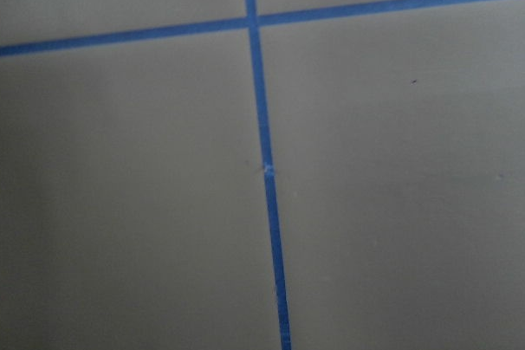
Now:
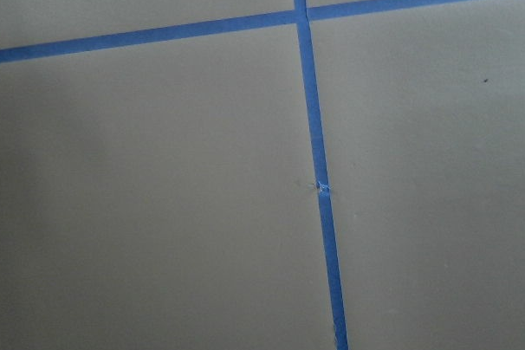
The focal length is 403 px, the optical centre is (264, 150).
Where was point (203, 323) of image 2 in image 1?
[166, 276]
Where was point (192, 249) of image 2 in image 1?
[159, 214]
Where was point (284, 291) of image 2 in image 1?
[234, 254]
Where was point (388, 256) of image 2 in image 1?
[323, 230]
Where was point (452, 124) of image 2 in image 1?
[382, 118]
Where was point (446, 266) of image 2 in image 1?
[375, 242]
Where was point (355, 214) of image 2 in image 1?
[295, 192]
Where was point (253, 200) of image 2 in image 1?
[209, 176]
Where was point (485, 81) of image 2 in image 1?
[414, 81]
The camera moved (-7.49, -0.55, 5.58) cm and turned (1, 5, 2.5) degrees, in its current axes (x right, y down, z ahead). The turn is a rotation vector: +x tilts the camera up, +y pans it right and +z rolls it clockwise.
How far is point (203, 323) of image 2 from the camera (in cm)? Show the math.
Match in image 1: (166, 276)
Lens distortion: small
Without the rotation = (166, 276) rotated by (-1, -5, -2.5) degrees = (133, 292)
Parallax in x = 133 - 203 = -70 px
Pixels from centre = 133 - 264 = -131 px
Depth = (focal length * move right - pixels from centre * move ahead) / parallax = (403 * (-7.49) - (-131) * 5.58) / (-70) = (-3018.47 - (-730.98)) / (-70) = -2287.49 / (-70) = 32.7 cm
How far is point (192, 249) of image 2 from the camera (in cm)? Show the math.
Match in image 1: (159, 214)
Lens distortion: small
Without the rotation = (159, 214) rotated by (-1, -5, -2.5) degrees = (123, 229)
Parallax in x = 123 - 192 = -69 px
Pixels from centre = 123 - 264 = -141 px
Depth = (focal length * move right - pixels from centre * move ahead) / parallax = (403 * (-7.49) - (-141) * 5.58) / (-69) = (-3018.47 - (-786.78)) / (-69) = -2231.69 / (-69) = 32.3 cm
